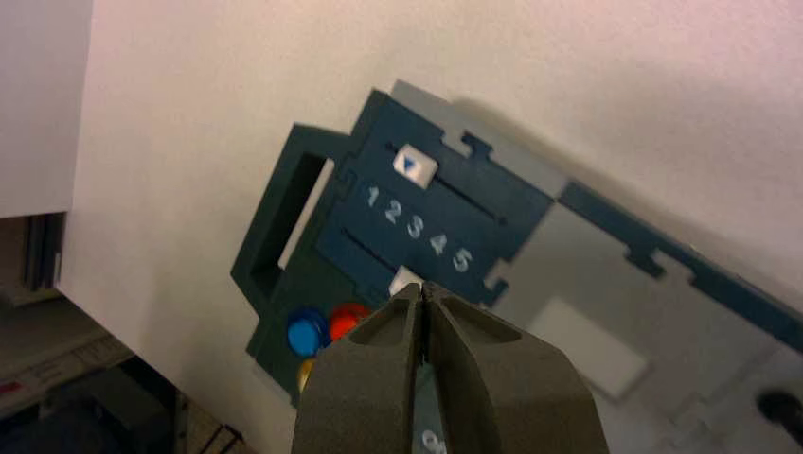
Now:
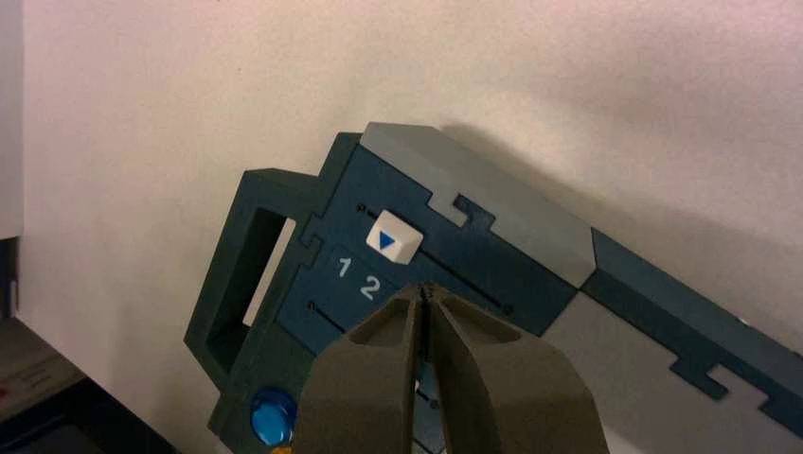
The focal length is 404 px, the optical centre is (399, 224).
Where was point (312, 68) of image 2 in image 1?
[343, 56]
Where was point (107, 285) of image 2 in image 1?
[146, 253]
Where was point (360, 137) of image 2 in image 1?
[389, 92]
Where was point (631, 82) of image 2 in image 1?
[604, 62]
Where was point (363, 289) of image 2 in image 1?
[388, 214]
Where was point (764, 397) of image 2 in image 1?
[691, 272]
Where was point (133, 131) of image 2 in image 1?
[182, 113]
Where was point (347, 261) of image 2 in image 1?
[375, 191]
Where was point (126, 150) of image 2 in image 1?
[174, 130]
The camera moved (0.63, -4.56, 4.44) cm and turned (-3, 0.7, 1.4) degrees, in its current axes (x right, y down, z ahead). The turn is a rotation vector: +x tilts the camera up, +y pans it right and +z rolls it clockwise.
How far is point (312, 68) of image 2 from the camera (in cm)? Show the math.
In image 1: (343, 56)
Lens distortion: small
With the camera's turn undone = (343, 56) rotated by (3, -0.7, -1.4) degrees = (332, 32)
Disparity in y = 32 - 68 = -36 px
Pixels from centre = 32 - 224 = -192 px
Depth = (focal length · move down - pixels from centre · move ahead) / disparity = (404 · (-4.56) - (-192) · 4.44) / (-36) = (-1842.24 - (-852.48)) / (-36) = -989.76 / (-36) = 27.5 cm
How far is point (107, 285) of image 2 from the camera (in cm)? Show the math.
In image 1: (146, 253)
Lens distortion: small
With the camera's turn undone = (146, 253) rotated by (3, -0.7, -1.4) degrees = (140, 238)
Disparity in y = 238 - 285 = -47 px
Pixels from centre = 238 - 224 = 14 px
Depth = (focal length · move down - pixels from centre · move ahead) / disparity = (404 · (-4.56) - 14 · 4.44) / (-47) = (-1842.24 - 62.16) / (-47) = -1904.4 / (-47) = 40.5 cm
